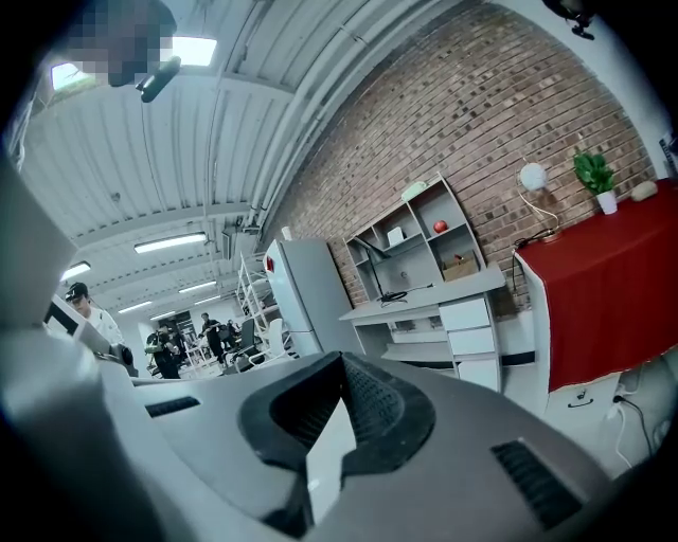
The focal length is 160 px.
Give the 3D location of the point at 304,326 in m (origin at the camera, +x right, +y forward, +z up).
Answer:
(-0.308, 1.302, -0.471)

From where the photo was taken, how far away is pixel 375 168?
1143 millimetres

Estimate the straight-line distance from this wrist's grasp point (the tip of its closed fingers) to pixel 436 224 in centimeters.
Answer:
100.2

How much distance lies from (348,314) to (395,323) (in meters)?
0.494

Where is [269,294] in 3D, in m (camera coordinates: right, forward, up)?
(-1.346, 2.856, -0.442)

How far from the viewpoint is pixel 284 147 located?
5.002 ft

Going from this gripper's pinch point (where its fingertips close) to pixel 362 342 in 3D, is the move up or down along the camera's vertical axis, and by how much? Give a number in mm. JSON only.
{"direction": "down", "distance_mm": 465}

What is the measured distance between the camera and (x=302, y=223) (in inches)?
81.46

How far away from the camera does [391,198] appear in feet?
3.686

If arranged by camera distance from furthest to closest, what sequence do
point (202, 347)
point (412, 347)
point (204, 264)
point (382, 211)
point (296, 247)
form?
point (202, 347) > point (204, 264) > point (296, 247) > point (382, 211) > point (412, 347)

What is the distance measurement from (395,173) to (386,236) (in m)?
0.491

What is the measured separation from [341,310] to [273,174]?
1871mm

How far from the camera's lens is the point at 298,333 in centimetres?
144.4

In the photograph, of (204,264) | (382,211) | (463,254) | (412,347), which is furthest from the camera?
(204,264)

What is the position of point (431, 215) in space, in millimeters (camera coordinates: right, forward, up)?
(601, 937, 372)

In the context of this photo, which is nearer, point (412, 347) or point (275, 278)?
point (412, 347)

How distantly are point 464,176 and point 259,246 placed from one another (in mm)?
3949

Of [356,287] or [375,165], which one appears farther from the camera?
[356,287]

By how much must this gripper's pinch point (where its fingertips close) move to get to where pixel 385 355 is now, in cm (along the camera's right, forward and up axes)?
(36.4, 106.4, -62.0)

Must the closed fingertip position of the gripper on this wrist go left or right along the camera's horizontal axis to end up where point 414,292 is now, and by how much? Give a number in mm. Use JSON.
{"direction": "right", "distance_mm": 472}

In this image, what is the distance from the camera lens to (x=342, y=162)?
1356 mm

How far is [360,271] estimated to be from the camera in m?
1.355

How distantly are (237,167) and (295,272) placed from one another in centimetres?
186.1

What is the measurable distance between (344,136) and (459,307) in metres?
1.666

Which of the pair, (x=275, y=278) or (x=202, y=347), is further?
(x=202, y=347)

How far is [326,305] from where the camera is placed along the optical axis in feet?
4.759

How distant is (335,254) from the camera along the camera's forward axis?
5.682 feet
